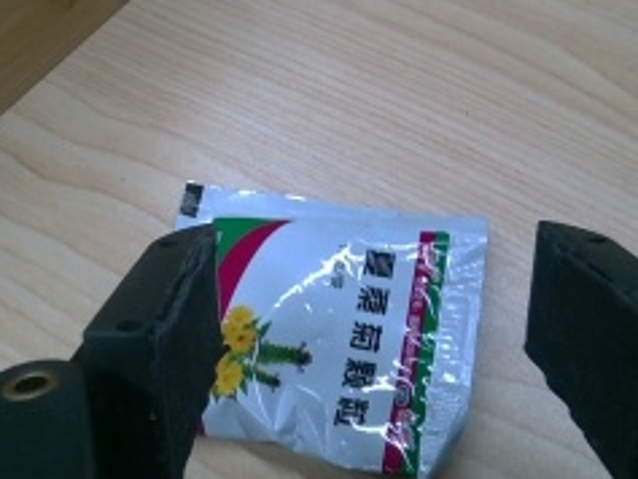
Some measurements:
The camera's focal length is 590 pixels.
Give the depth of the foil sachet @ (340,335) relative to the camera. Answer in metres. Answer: The camera is 0.138 m from the foil sachet @ (340,335).
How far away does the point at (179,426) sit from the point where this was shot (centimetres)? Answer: Looks like 7.5 cm.
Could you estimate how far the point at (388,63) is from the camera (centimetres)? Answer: Approximately 18.9 cm.
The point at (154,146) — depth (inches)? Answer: It's 7.0 in away.
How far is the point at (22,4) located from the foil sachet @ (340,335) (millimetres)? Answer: Estimated: 136 mm.
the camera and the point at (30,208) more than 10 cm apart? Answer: yep
